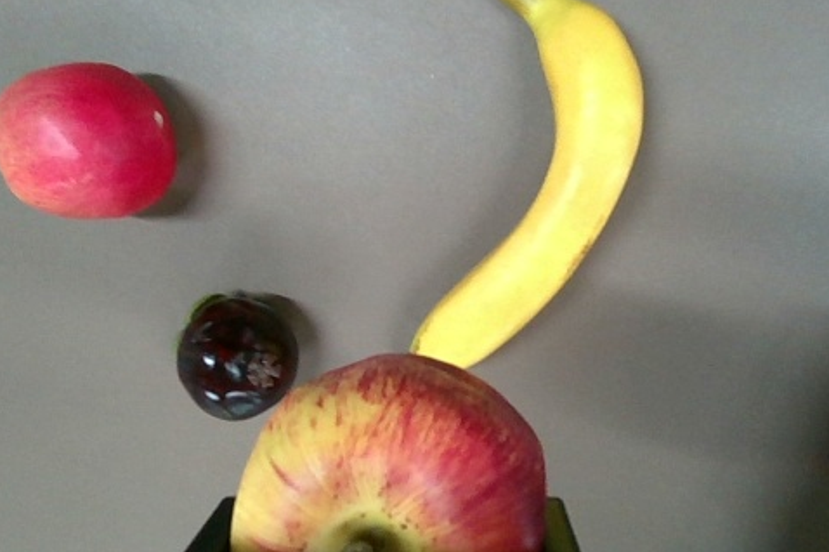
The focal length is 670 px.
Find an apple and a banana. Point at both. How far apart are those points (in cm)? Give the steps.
Apple: at (389, 526), depth ≈ 12.9 cm
Banana: at (594, 80), depth ≈ 27.8 cm
Gap in the image plane ≈ 15.3 cm
Depth gap = 27.8 - 12.9 = 14.9 cm
Total distance = √(gap in the image plane² + depth gap²) = √(15.3² + 14.9²) = 21.4 cm
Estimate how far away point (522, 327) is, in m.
0.318
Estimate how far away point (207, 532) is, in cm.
13.8
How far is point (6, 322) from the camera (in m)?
0.400
